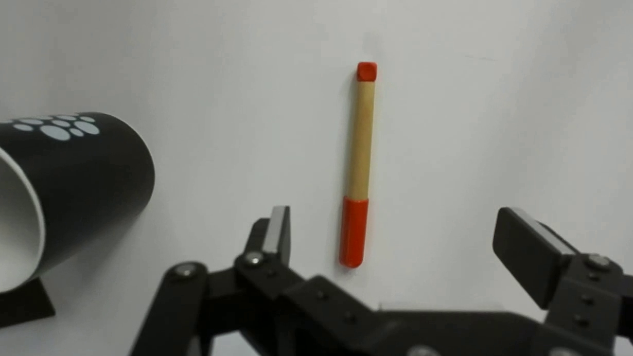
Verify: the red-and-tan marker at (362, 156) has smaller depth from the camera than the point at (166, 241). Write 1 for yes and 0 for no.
1
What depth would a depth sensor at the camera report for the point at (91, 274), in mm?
305
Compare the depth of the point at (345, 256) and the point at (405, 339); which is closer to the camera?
point at (405, 339)
